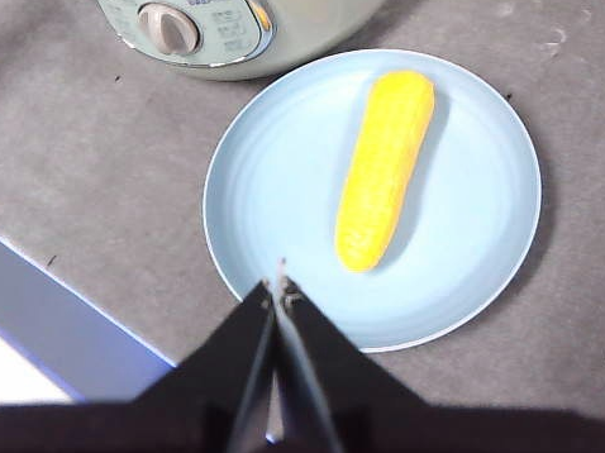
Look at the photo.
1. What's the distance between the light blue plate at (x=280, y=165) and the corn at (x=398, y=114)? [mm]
Roughly 87 millimetres.
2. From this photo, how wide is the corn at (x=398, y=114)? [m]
Roughly 0.034 metres.
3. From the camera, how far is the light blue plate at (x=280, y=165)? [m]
Roughly 0.383 metres.
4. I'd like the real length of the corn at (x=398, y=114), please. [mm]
Roughly 128 millimetres.
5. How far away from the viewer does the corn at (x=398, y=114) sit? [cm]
Roughly 33.9 centimetres.
